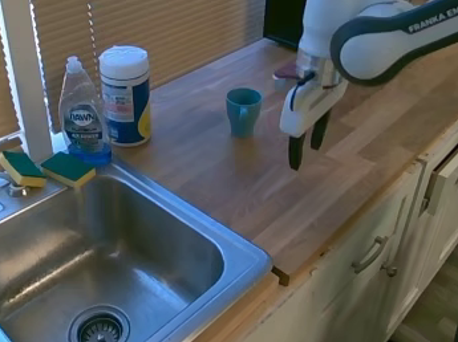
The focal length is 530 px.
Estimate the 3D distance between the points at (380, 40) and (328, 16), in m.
0.125
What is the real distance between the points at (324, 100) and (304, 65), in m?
0.083
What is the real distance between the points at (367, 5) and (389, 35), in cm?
11.7
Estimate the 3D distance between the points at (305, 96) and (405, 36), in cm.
19.1
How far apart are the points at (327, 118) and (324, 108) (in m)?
0.063
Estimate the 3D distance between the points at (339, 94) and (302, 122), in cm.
14.7
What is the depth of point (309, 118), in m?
0.892
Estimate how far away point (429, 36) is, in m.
0.684
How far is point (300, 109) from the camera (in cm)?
84.9
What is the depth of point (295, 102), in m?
0.852
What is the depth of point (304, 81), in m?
0.854
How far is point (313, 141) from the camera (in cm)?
102.0
